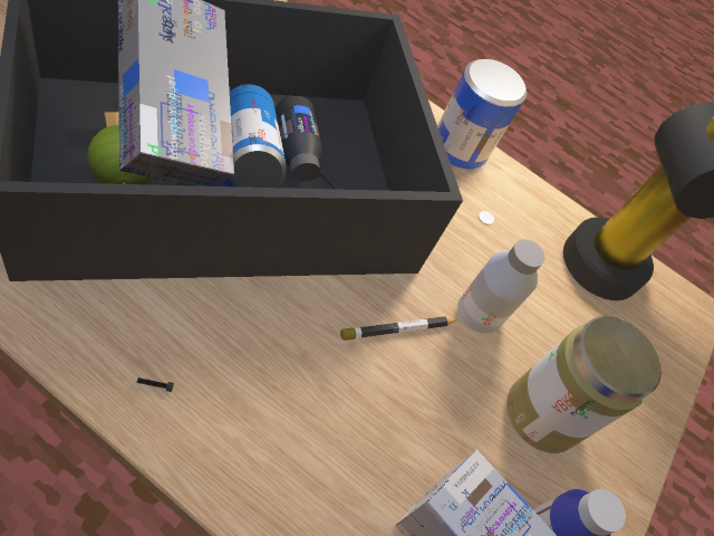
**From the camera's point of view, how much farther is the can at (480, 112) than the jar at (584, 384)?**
approximately 7.8 inches

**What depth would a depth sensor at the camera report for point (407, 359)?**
approximately 24.1 inches

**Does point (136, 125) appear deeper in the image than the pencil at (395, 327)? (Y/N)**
N

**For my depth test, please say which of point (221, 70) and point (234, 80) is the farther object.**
point (234, 80)

